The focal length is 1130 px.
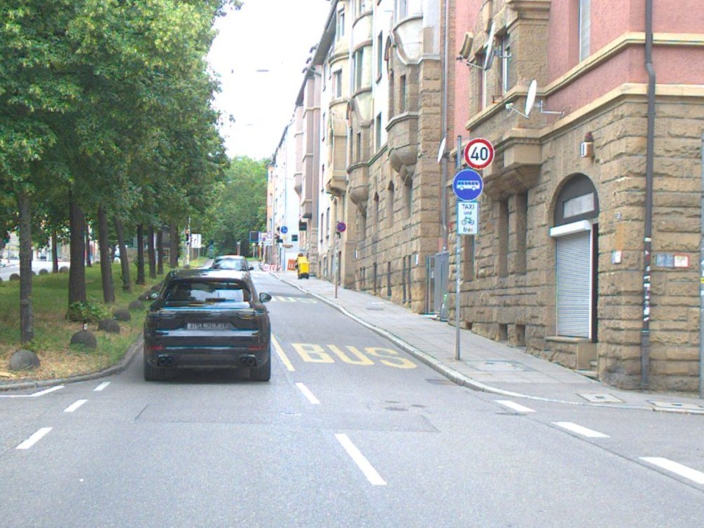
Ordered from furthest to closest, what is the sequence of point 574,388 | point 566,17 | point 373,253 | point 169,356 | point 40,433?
point 373,253, point 566,17, point 574,388, point 169,356, point 40,433

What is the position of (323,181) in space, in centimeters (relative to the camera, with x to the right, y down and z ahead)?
(-188, -526, 7563)

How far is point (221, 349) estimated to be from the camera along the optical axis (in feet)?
53.7

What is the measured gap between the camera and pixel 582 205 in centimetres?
2164

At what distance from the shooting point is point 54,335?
21599mm

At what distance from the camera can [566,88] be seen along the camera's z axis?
22.6 metres

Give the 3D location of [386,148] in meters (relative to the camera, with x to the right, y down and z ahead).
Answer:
(1.35, -4.44, 45.74)

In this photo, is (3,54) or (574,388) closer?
(3,54)

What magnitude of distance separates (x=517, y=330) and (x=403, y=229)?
16184 millimetres

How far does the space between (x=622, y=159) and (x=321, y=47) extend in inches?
2194

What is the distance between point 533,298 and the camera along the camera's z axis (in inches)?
952

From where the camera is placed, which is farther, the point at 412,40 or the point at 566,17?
the point at 412,40

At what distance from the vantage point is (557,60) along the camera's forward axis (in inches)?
912

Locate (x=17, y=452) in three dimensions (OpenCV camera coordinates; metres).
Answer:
(-2.90, 1.56, 9.62)

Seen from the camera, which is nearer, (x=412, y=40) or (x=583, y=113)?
(x=583, y=113)

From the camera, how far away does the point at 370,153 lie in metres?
50.7

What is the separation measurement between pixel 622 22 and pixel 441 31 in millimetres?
18758

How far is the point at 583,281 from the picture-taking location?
71.4 ft

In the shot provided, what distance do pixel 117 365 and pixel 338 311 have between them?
1953cm

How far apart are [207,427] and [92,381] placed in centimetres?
636

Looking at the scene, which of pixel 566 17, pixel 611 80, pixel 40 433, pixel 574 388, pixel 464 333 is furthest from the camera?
pixel 464 333

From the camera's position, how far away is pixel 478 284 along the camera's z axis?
29.0 meters

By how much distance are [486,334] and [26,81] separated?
14.6 metres
